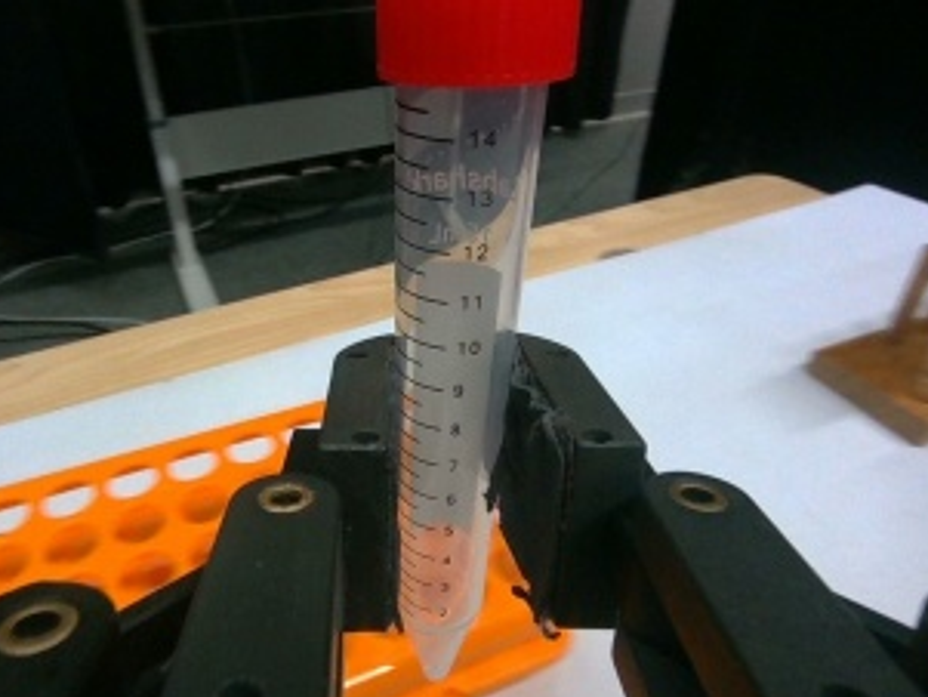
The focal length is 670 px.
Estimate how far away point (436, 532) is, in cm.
9.5
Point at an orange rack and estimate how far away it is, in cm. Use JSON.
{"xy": [109, 525], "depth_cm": 23.3}
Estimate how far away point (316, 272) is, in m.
1.737
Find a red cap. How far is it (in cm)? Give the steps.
Position in the image: (454, 41)
Opposite edges: (380, 43), (574, 43)
Size in the image = 574 - 380 = 194 px
True size ≈ 1.7 cm
Distance from the camera = focal length × true size / size in the image = 670 × 1.7 / 194 = 5.9 cm
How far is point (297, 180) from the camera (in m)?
2.197
